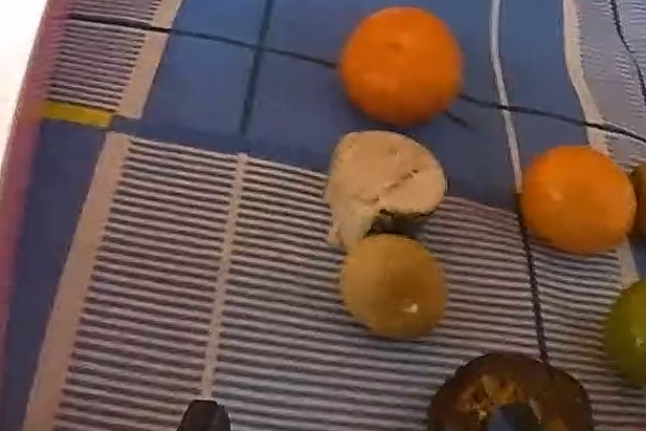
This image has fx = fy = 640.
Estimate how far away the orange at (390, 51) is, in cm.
21.2
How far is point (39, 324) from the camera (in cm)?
14.4
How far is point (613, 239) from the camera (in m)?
0.195
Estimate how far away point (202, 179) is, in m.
0.182
